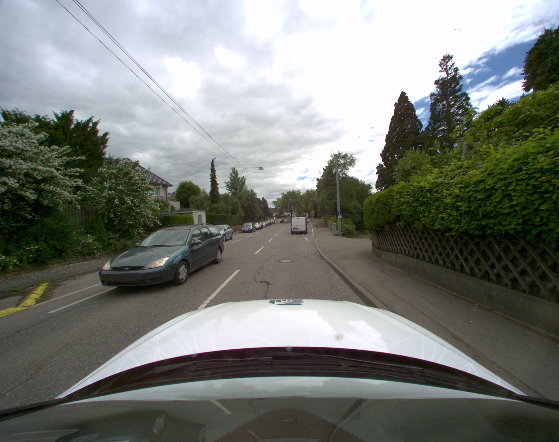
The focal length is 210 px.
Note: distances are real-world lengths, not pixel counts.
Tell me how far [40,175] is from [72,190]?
2.01 m

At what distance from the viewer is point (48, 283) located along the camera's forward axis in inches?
220

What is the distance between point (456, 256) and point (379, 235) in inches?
135

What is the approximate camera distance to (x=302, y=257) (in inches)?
329

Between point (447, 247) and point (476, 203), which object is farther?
point (447, 247)

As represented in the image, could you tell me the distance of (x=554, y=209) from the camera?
2.20 meters

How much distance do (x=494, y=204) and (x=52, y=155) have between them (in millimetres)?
12858

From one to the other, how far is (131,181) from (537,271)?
15179 mm

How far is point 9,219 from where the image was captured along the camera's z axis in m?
6.97

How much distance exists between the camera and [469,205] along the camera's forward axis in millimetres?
3123

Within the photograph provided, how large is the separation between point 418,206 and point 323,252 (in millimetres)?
5301

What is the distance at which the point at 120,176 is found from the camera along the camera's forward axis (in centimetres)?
1224

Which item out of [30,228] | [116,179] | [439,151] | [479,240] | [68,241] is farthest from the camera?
[116,179]

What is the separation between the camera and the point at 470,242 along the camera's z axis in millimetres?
3418

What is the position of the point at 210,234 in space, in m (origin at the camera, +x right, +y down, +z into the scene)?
(-2.69, 0.52, 7.69)

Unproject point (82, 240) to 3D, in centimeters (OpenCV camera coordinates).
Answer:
(-909, 92, 947)

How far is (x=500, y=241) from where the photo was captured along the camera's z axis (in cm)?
290

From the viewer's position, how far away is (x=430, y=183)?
160 inches

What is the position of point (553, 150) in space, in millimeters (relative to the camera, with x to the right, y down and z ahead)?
(2828, -712, 2190)

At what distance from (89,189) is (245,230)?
69.1 feet

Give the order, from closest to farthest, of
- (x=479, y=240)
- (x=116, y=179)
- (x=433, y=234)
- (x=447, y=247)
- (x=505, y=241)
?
(x=505, y=241), (x=479, y=240), (x=447, y=247), (x=433, y=234), (x=116, y=179)

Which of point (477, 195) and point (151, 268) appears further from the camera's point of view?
point (151, 268)

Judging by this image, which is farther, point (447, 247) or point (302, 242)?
point (302, 242)
